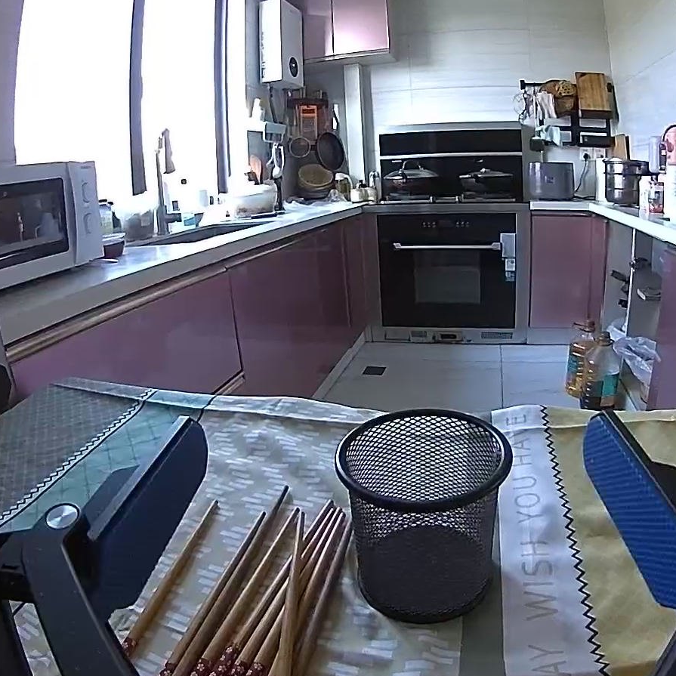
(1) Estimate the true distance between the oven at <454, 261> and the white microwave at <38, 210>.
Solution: About 6.6 ft
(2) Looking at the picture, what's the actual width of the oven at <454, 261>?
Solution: About 2.6 ft
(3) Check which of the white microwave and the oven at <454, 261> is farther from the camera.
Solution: The oven
